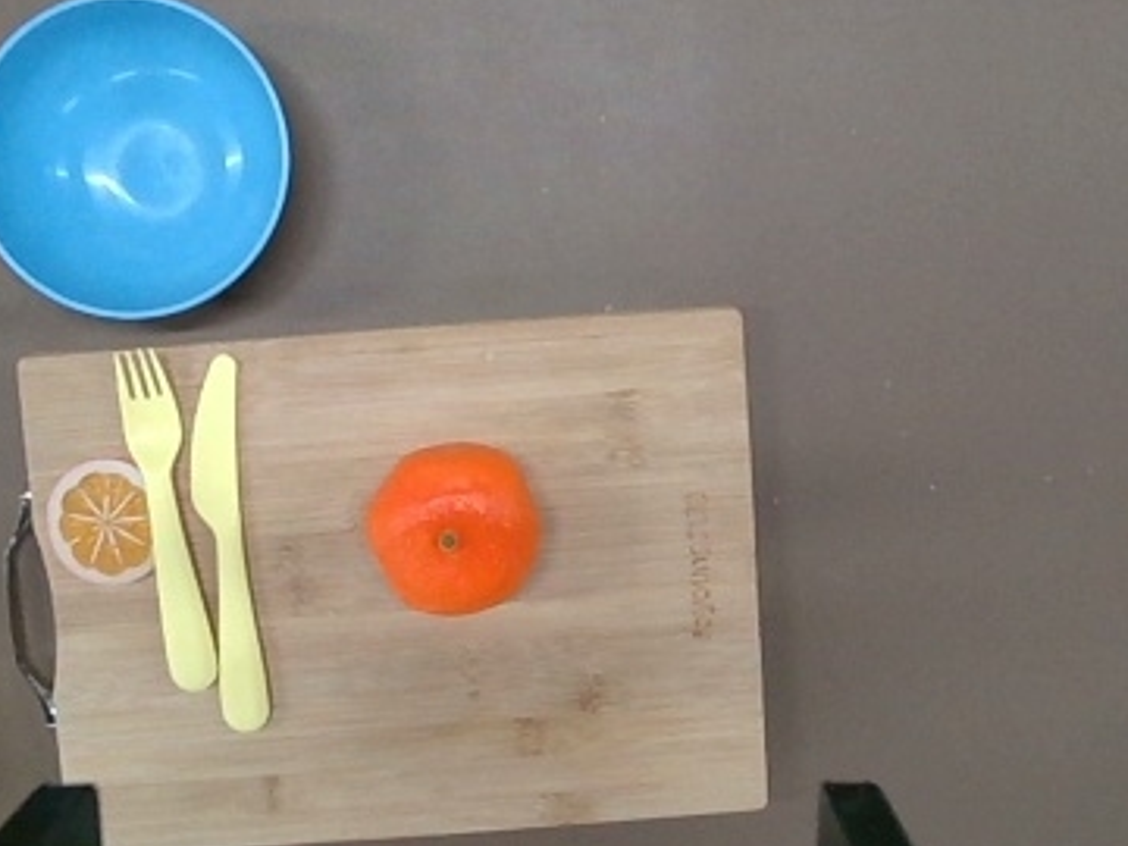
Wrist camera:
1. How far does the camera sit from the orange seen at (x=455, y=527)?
Approx. 495 millimeters
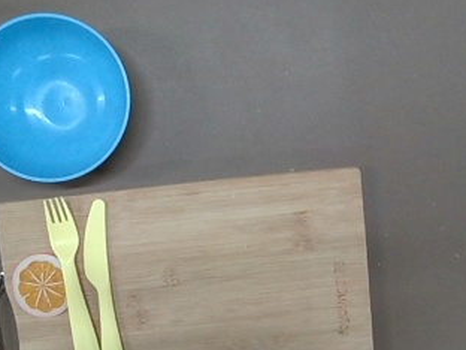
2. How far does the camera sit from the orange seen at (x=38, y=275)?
Approx. 520 millimeters
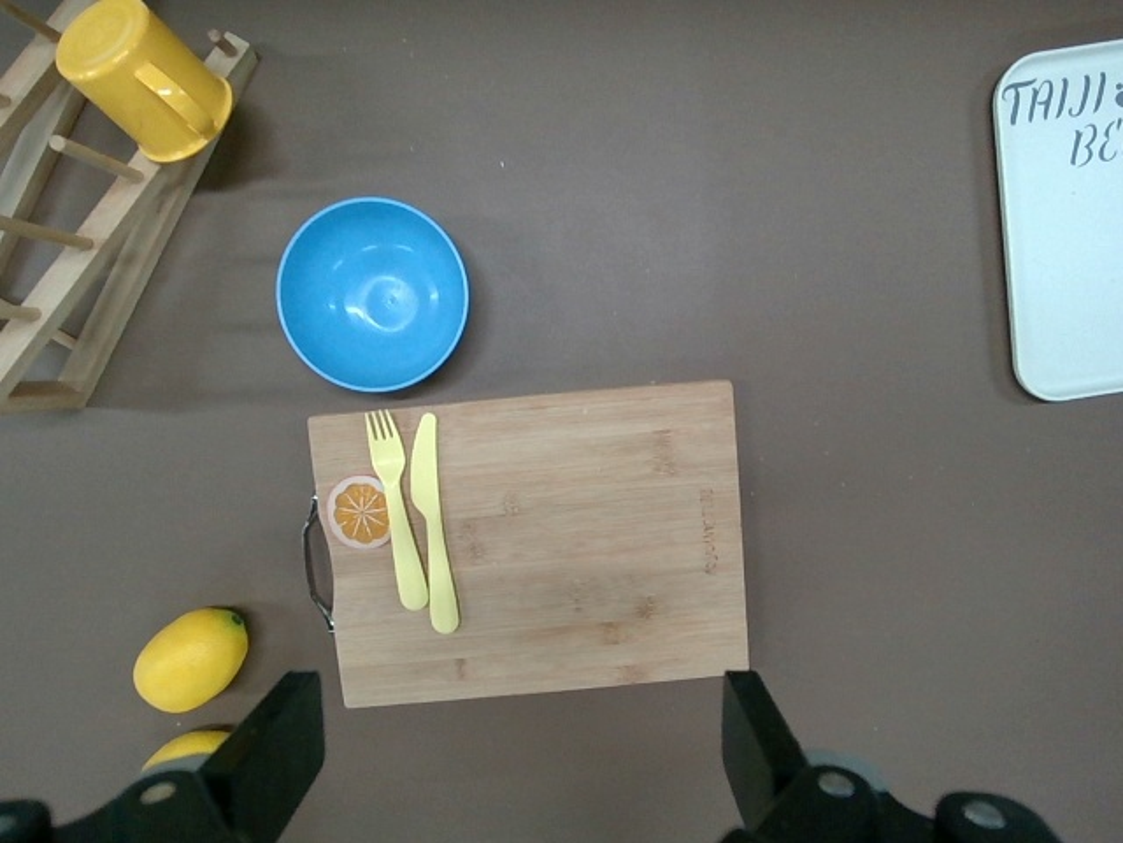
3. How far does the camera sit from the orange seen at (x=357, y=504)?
Approx. 526 millimeters
